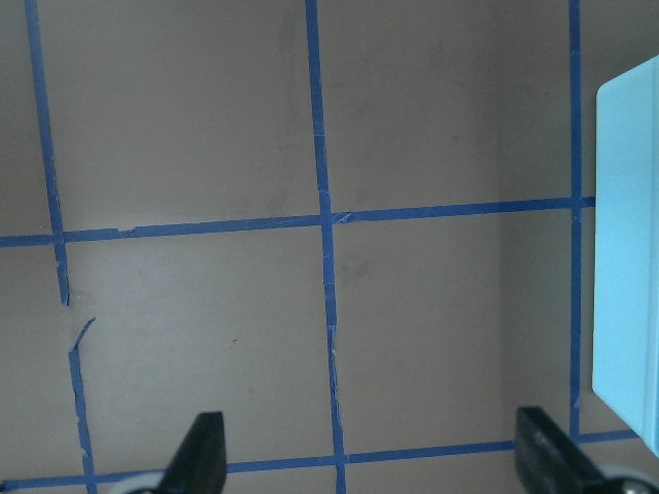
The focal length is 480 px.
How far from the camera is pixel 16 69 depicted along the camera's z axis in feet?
1.36

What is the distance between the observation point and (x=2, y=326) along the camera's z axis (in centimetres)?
44.3

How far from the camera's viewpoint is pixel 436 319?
0.46 metres

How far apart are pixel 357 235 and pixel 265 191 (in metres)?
0.10

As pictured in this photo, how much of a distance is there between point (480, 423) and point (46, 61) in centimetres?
52.6

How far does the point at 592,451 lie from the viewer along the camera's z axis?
48.4 cm

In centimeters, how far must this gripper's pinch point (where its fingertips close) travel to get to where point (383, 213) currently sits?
29.9

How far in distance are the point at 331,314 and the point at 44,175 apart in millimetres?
289

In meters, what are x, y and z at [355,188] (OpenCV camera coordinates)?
(0.018, -0.051, 0.440)

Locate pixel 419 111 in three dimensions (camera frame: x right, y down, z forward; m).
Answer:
(0.076, -0.120, 0.433)

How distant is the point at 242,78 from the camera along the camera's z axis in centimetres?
42.2

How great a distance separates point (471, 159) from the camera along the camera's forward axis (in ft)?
1.44

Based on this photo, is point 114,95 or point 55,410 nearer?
point 114,95

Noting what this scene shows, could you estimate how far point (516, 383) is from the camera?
1.545ft

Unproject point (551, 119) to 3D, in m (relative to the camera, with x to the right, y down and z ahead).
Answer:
(0.199, -0.114, 0.438)

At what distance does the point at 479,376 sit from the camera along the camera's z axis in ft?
1.54

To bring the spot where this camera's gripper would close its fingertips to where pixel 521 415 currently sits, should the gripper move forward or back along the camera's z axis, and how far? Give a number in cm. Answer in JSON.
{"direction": "back", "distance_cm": 1.8}

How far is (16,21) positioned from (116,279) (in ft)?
0.79

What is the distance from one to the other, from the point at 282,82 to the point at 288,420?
12.60 inches

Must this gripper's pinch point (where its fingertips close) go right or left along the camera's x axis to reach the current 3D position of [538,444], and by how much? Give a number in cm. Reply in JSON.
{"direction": "right", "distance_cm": 4.4}

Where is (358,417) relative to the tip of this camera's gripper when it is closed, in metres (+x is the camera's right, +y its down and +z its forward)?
(0.012, 0.111, 0.310)

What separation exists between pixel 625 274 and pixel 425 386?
20.5 cm

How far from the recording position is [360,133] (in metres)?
0.43

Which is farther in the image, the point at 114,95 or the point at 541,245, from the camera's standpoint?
the point at 541,245
